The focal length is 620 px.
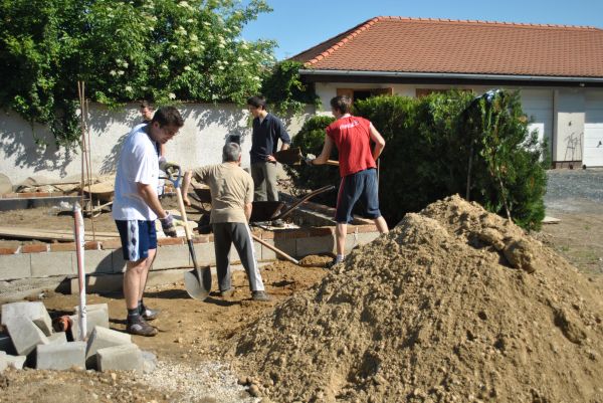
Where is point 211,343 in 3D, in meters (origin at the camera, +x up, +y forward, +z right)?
(-1.09, 4.79, -0.69)

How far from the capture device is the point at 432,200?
321 inches

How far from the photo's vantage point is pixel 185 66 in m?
13.9

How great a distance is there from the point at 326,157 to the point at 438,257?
2.66 metres

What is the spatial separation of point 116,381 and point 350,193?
11.1 ft

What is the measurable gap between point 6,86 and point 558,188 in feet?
39.2

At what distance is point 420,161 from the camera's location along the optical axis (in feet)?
26.5

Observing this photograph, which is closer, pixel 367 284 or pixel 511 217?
pixel 367 284

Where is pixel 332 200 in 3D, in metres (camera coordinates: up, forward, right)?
(0.02, 9.92, 0.49)

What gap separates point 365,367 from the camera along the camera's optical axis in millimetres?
3891

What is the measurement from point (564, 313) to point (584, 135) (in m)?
16.7

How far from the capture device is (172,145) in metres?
13.8

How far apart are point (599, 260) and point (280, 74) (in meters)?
9.61

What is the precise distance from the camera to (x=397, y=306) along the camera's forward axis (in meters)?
4.16

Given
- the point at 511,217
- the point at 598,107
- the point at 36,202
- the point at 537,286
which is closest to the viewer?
the point at 537,286

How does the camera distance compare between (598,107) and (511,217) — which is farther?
(598,107)

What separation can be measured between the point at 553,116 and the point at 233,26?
988 cm

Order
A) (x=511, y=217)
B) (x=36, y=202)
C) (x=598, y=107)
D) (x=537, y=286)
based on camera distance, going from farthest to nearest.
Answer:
(x=598, y=107), (x=36, y=202), (x=511, y=217), (x=537, y=286)

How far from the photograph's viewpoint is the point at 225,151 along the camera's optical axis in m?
5.89

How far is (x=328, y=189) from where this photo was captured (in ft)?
23.9

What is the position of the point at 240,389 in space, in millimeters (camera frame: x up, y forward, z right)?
(-1205, 3988, -390)

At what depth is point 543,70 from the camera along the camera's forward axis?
59.9ft

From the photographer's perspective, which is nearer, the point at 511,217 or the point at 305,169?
the point at 511,217
